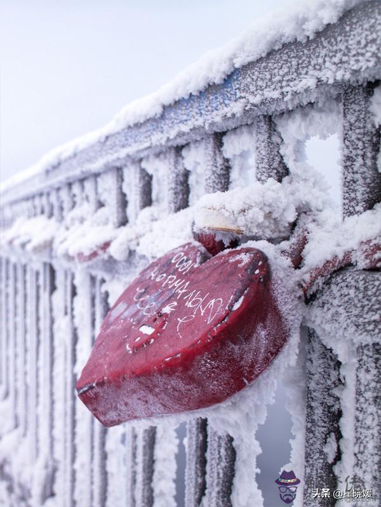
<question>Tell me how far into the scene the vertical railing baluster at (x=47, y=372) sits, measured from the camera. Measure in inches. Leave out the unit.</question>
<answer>48.3</answer>
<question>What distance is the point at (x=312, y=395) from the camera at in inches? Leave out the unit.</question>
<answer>23.8</answer>
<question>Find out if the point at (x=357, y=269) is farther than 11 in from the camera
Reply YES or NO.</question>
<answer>YES</answer>
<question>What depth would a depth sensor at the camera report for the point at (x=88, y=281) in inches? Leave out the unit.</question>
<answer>40.8</answer>
